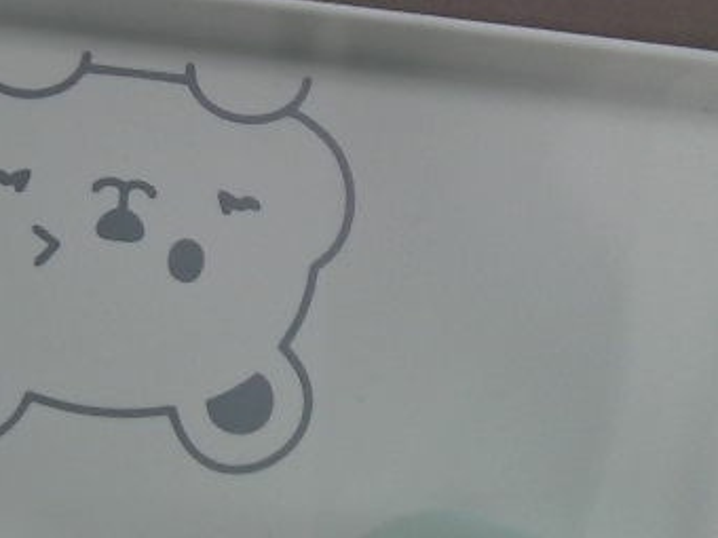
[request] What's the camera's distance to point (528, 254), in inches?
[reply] 9.0 inches, roughly.
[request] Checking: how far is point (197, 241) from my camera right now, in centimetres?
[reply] Maybe 21.6 centimetres.
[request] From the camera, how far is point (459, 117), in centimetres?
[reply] Point (459, 117) sits about 22.7 centimetres away.
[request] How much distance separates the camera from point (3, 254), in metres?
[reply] 0.208 metres, roughly.
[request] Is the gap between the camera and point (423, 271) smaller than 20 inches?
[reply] Yep.
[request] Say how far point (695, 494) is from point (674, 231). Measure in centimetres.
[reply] About 6.1 centimetres, straight-line.
